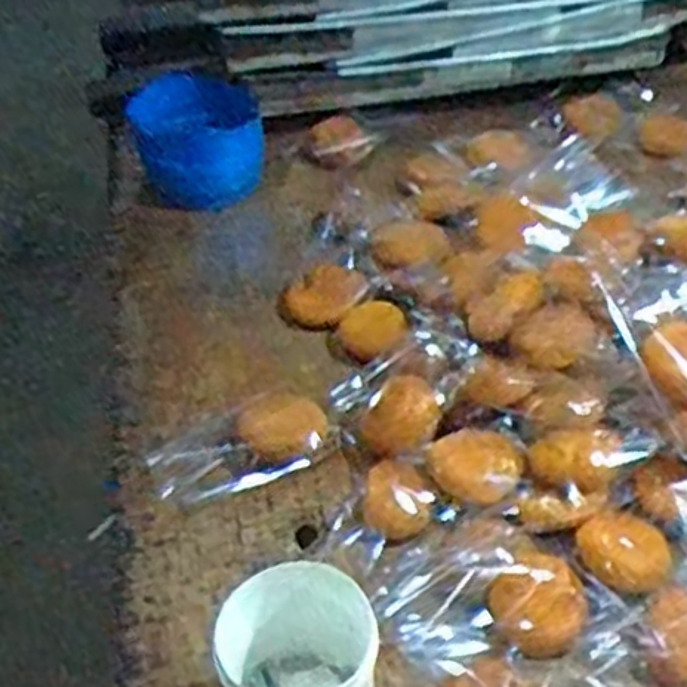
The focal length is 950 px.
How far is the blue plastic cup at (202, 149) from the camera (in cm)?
122.0
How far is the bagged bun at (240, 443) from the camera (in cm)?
90.4
